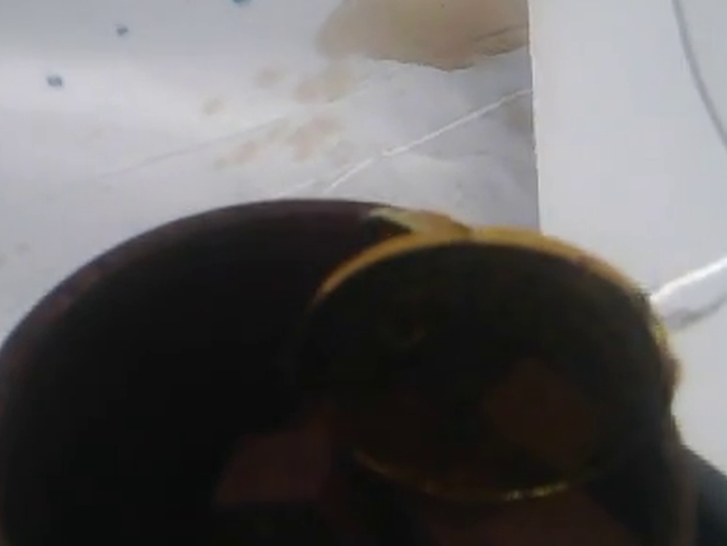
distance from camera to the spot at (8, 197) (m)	0.477
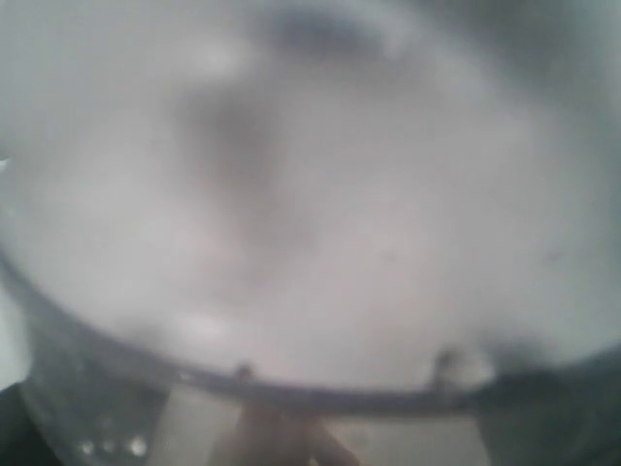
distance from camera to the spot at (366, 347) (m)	0.161
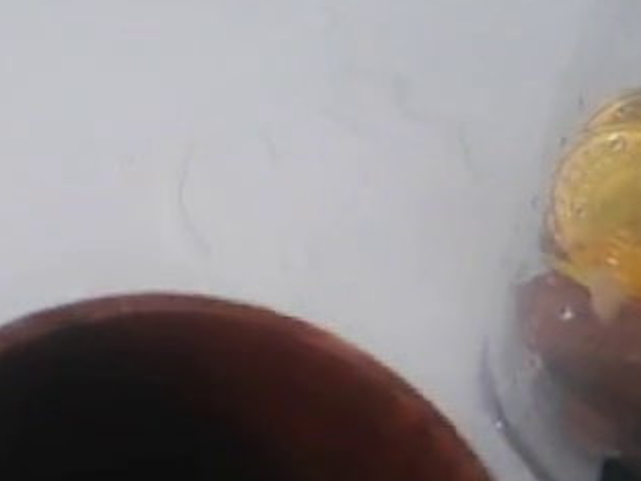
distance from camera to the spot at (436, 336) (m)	0.220
